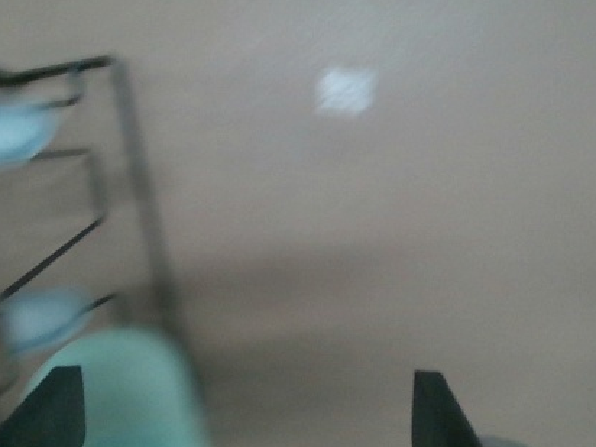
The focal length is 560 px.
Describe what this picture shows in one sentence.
A blurry view of a plain greyish-brown surface, with a dark wire rack and some pale blue and mint-green rounded objects on the left, and dark gripper tips at the bottom edge.

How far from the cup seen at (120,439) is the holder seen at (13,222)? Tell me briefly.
They're about 16.7 cm apart.

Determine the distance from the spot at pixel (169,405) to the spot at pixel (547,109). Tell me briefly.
Roughly 27.4 cm in a straight line.

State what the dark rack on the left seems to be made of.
It seems to be made of metal wire.

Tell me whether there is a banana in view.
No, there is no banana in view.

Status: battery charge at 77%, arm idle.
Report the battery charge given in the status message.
The battery charge is 77%.

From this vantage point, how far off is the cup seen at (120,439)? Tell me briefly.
Approximately 25.0 cm.

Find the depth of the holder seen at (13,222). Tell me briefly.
Close to 34.5 cm.

